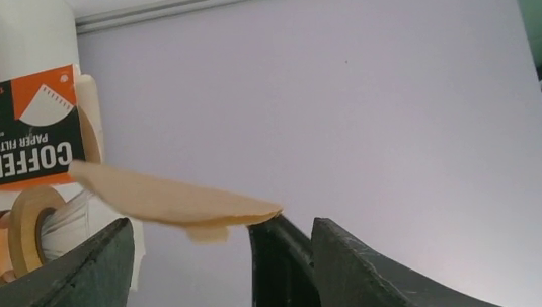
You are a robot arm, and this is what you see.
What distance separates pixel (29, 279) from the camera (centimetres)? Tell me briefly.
Looks like 8.6 centimeters.

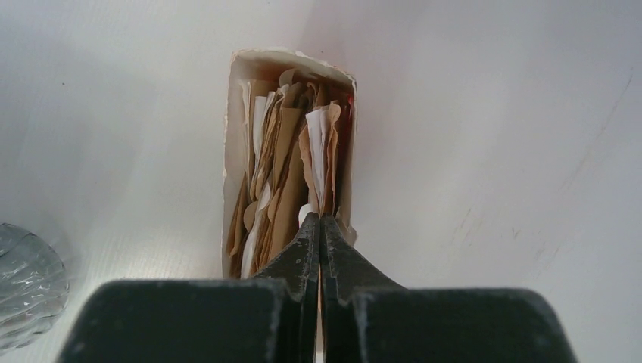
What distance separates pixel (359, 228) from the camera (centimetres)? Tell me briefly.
Looks like 29.6 centimeters.

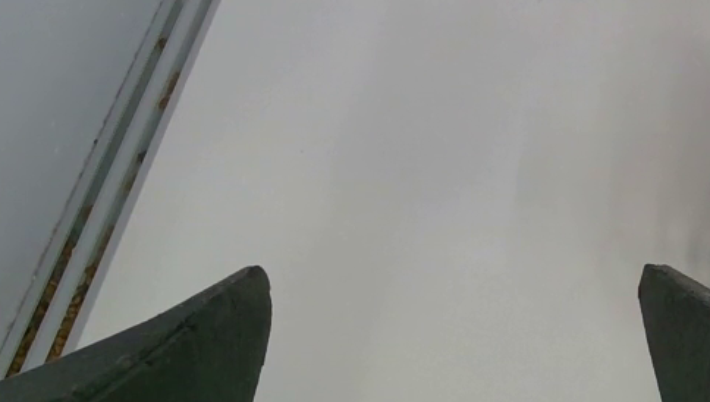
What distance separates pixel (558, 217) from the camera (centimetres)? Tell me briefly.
Looks like 40.9 centimeters.

